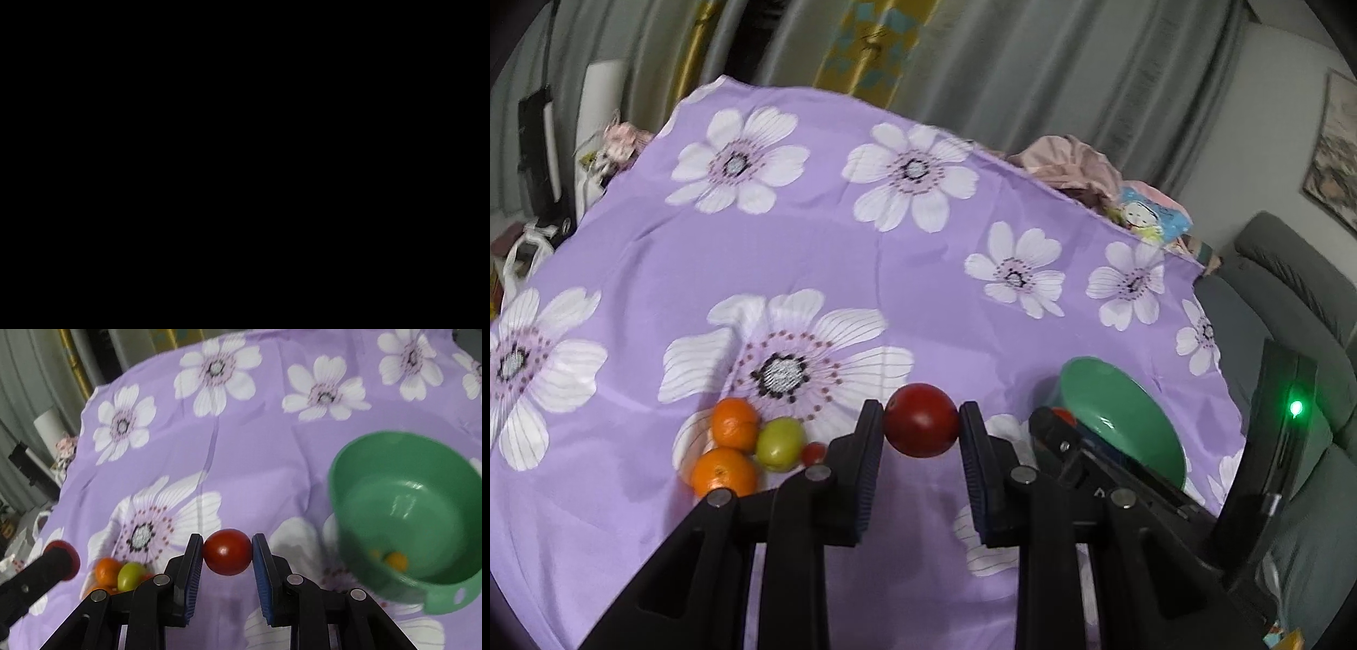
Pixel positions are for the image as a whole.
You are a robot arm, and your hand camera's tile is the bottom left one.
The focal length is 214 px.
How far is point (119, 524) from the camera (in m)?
0.309
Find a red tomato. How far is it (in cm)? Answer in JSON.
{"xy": [227, 554], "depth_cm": 10.9}
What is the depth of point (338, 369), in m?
0.456
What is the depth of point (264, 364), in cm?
48.9
